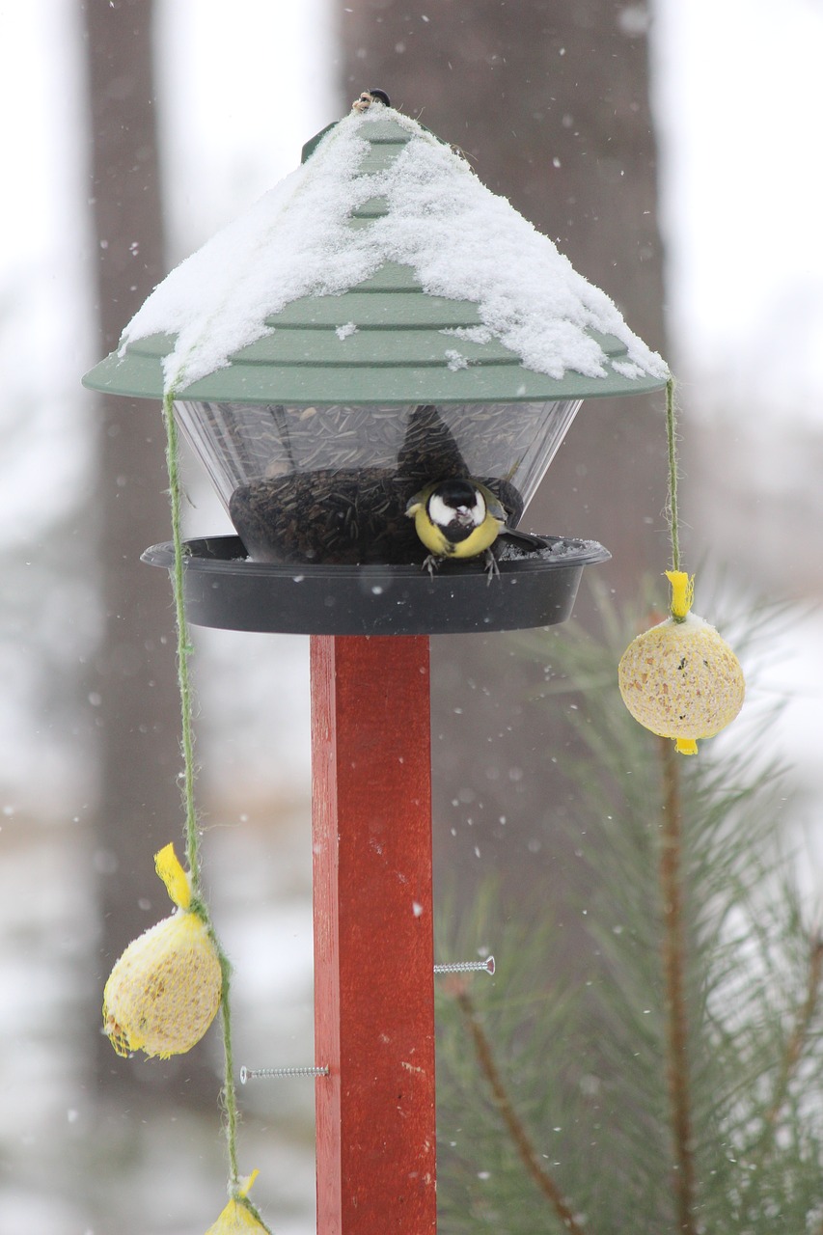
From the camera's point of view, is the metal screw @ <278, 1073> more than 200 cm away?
No.

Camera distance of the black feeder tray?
94.2 cm.

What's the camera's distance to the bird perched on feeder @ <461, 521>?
93.3 cm.

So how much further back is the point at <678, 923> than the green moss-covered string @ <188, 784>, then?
20.5 cm.

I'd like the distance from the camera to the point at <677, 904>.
110.8 cm.

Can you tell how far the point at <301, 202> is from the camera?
97.5 cm.

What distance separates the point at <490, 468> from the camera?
102.2 cm.

